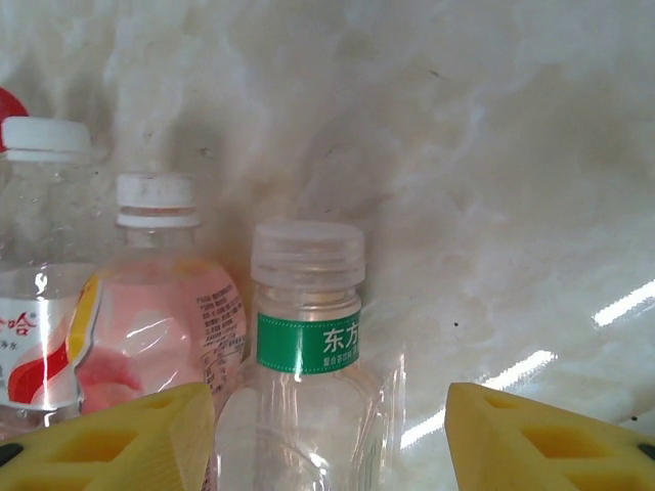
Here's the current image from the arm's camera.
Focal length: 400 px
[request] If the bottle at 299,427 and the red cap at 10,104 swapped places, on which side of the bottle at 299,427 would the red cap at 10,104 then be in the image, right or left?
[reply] right
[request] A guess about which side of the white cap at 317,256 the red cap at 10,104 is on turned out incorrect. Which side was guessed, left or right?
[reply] right
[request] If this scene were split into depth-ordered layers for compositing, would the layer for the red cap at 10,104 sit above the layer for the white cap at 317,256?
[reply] no
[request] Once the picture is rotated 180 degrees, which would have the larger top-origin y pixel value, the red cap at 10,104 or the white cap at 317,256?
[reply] the red cap
